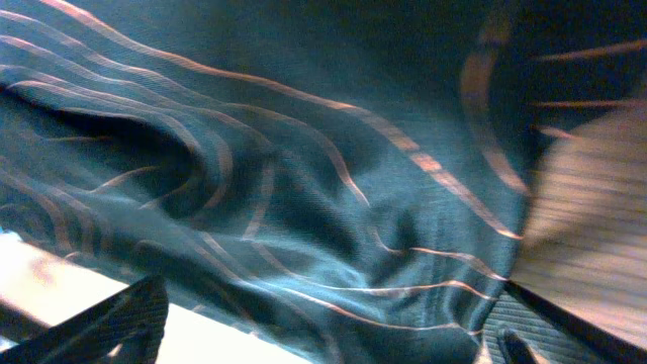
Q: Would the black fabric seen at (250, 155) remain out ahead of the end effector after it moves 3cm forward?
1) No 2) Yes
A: 1)
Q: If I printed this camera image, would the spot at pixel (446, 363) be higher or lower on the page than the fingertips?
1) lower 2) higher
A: 1)
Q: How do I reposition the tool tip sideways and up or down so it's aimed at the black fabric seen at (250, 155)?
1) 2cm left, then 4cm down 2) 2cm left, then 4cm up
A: 2)
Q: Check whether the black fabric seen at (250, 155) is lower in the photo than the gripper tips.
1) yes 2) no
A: 2)
